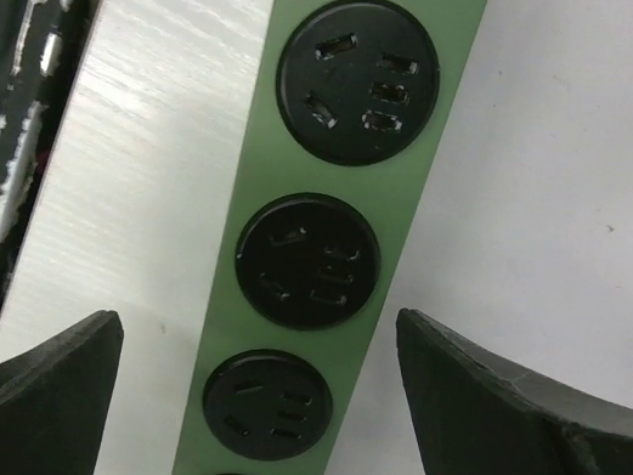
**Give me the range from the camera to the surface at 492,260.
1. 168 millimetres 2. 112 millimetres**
1.

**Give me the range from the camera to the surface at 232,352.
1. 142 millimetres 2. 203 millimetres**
1.

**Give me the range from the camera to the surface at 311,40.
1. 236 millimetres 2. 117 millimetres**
2.

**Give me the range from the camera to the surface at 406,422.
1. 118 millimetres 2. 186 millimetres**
2.

